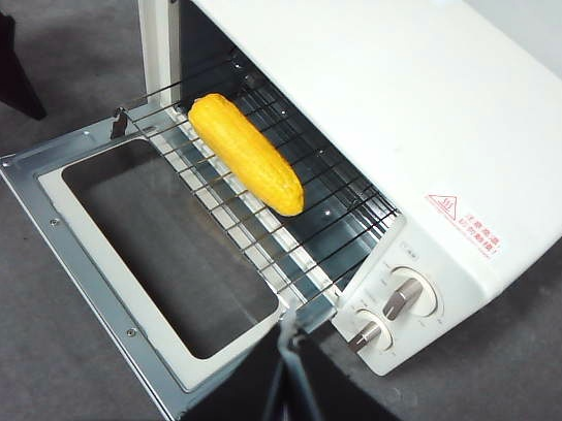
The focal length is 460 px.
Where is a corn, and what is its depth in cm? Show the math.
Position in the image: (245, 153)
Edges: (195, 100), (301, 212)
Size in pixels = sqrt((301 - 195)^2 + (212 - 100)^2) = 154 px
Real size ≈ 13.1 cm
Distance = focal length * real size / size in pixels = 460 * 13.1 / 154 = 39.1 cm
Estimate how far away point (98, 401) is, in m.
0.373
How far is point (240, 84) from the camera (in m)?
0.516
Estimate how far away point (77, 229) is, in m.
0.403
